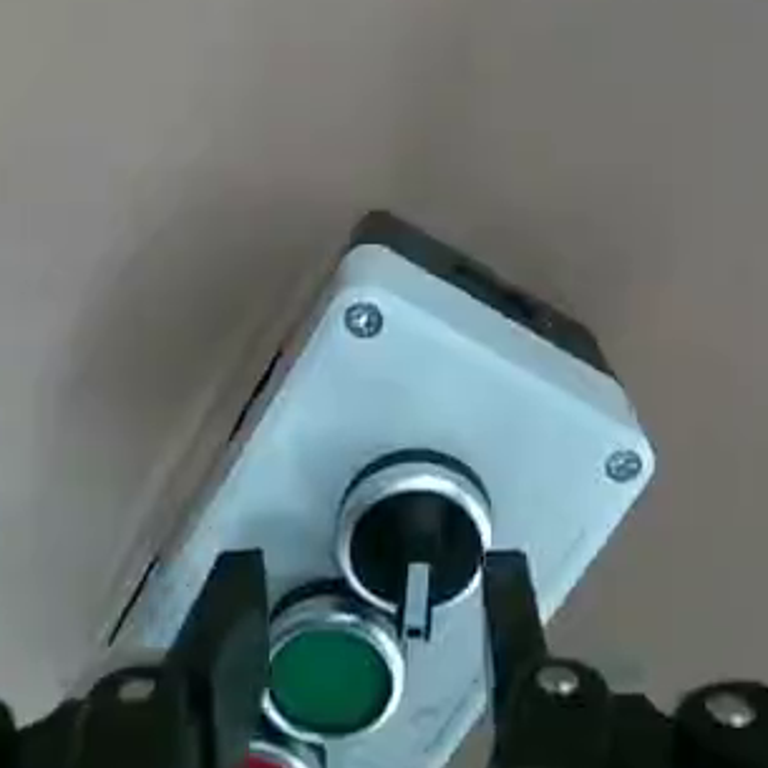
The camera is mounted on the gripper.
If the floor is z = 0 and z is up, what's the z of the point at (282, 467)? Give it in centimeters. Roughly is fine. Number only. 7
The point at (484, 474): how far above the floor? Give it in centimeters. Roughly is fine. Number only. 7
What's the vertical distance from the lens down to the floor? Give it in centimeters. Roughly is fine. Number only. 24
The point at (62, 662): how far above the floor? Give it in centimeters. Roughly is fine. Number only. 0
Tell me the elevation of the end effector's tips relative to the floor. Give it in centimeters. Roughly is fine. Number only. 10
